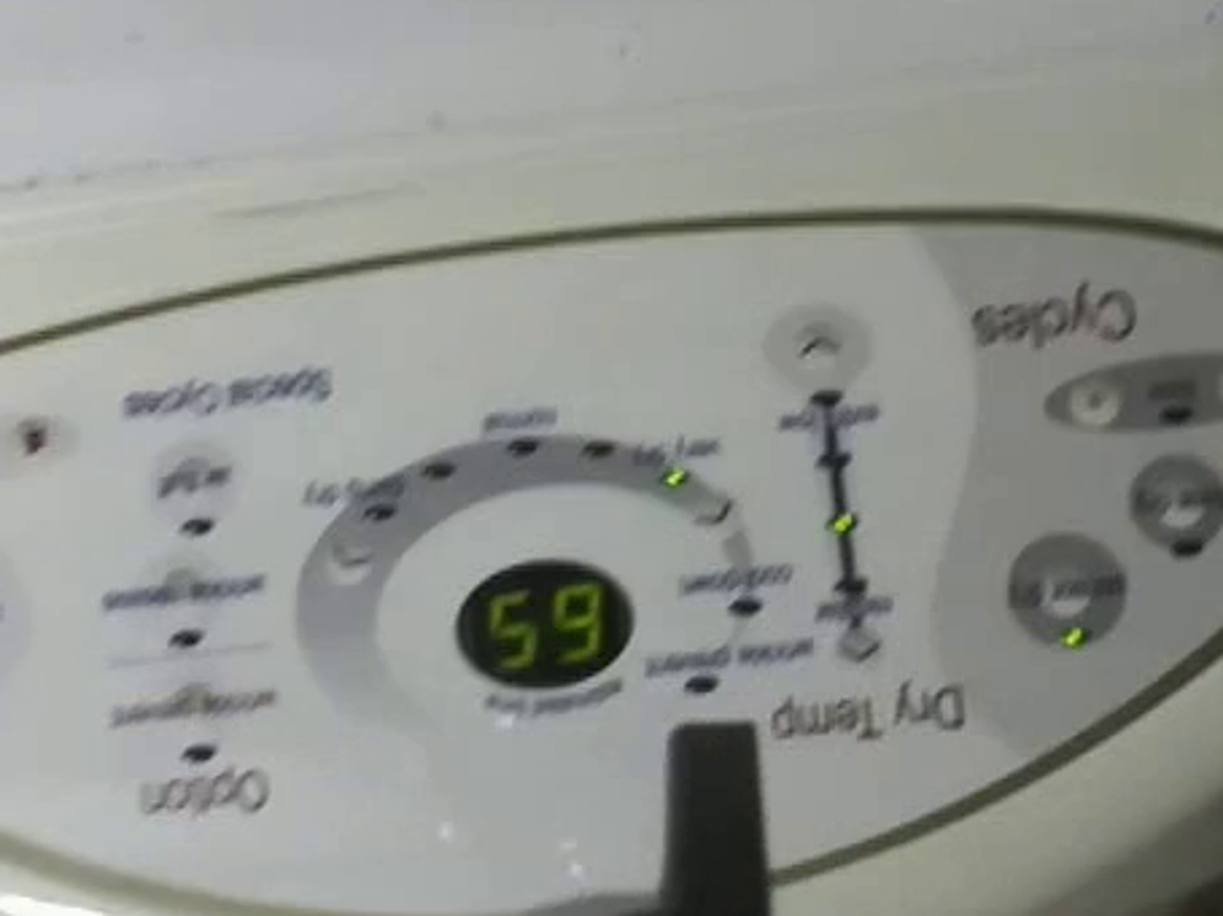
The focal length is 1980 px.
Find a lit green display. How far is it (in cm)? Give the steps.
Position in the image: (542, 623)
Edges: (453, 626), (631, 626)
Apparent size = 631 - 453 = 178 px
Real size: about 3.5 cm
Distance from the camera = focal length * real size / apparent size = 1980 * 3.5 / 178 = 38.9 cm
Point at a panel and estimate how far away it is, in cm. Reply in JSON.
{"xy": [472, 828], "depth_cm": 38.1}
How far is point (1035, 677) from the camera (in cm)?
37.2
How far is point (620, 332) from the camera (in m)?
0.389
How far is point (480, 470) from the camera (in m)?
0.387
